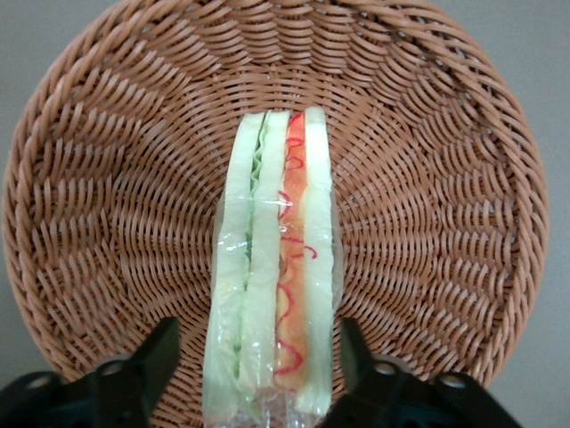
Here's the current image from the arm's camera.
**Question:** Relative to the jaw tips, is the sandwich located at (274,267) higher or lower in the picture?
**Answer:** higher

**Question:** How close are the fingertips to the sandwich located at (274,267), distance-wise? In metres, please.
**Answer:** 0.040 metres

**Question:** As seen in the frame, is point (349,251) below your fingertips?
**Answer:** no

